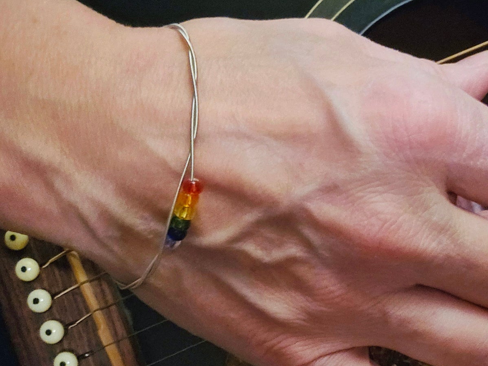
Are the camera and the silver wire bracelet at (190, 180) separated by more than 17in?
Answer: No.
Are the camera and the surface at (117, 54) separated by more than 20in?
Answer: No.
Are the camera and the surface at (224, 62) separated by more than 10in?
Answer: No.
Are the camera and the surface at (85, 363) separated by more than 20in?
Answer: No.
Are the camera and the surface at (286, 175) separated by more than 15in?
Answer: No.
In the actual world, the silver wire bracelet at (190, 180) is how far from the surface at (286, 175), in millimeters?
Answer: About 21mm.
